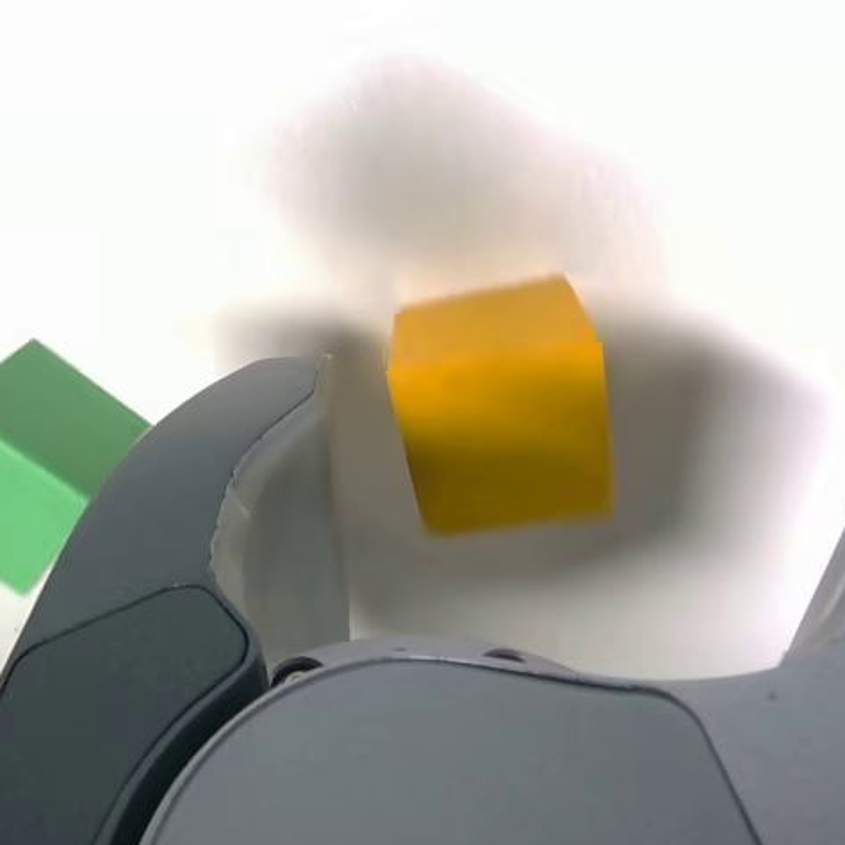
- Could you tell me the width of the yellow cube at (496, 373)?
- I'd say 39 mm.
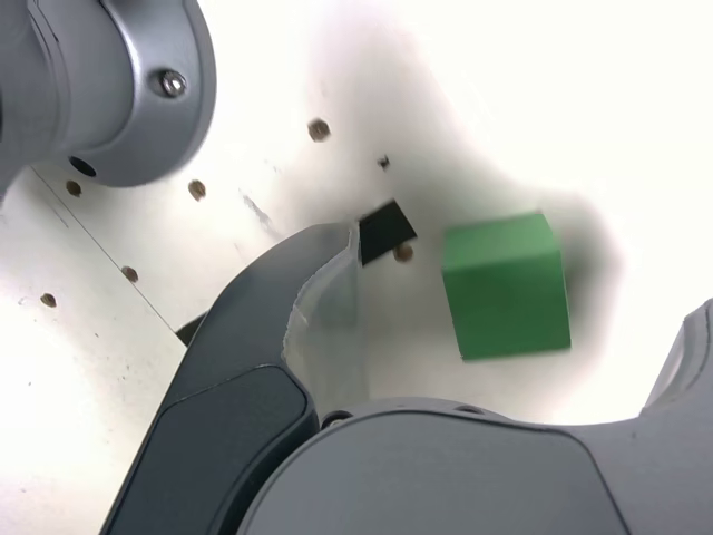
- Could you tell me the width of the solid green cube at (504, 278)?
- I'd say 38 mm.
